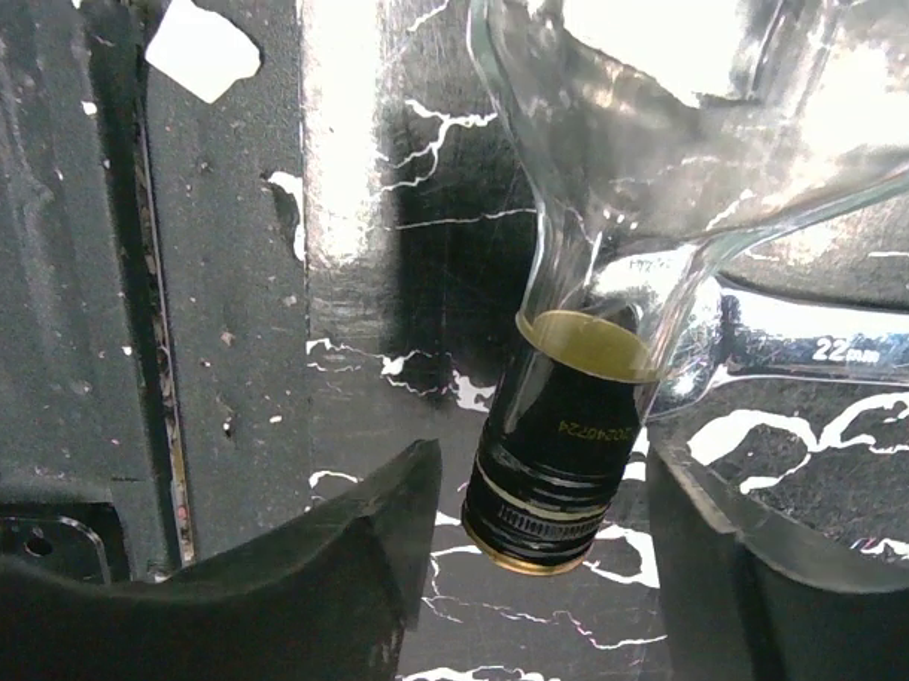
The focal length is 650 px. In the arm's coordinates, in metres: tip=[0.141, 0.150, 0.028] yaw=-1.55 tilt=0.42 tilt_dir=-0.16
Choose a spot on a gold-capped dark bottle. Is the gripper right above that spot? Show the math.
Gold-capped dark bottle: at (577, 388)
Going straight down, the gripper lands at: (541, 446)
Offset right in the image: about 0.005 m
Offset up in the image: about 0.029 m
Image right, in the arm's axes = (cos(yaw), sin(yaw)) = (cos(-1.55), sin(-1.55)) = (0.021, -1.000)
Image up, in the arm's axes = (-sin(yaw), cos(yaw)) = (1.000, 0.021)
Move = offset right * image right + offset up * image up = 0.005 * (0.021, -1.000) + 0.029 * (1.000, 0.021) = (0.029, -0.004) m
Goal = tip + move = (0.141, 0.150) + (0.029, -0.004) = (0.170, 0.146) m
Distance to move = sqrt(0.029^2 + (-0.004)^2) = 0.029 m
Lined up (within 0.02 m)? 0.029 >= 0.02, so no
